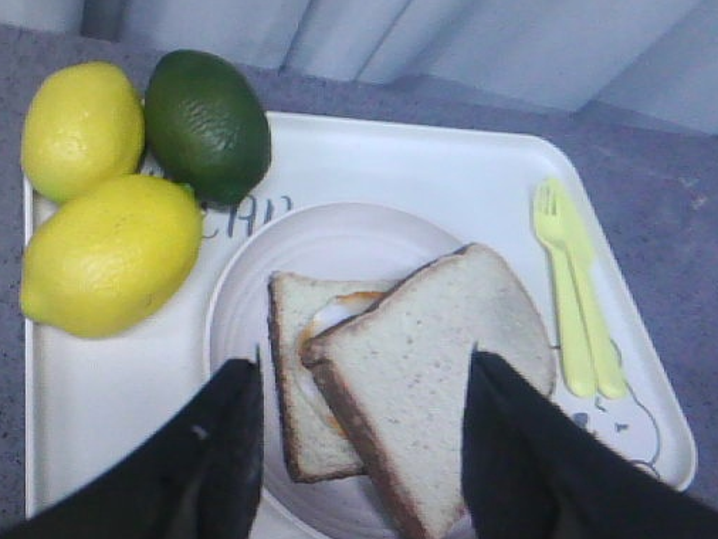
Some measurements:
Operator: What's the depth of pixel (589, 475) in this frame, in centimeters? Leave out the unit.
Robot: 7.9
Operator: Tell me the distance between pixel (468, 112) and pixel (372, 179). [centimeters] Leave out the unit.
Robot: 12.4
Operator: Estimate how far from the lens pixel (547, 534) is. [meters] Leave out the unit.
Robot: 0.081
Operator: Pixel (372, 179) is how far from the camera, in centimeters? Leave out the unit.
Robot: 45.2
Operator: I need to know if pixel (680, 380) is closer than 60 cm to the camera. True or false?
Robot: true
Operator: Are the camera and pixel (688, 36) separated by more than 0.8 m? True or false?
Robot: false
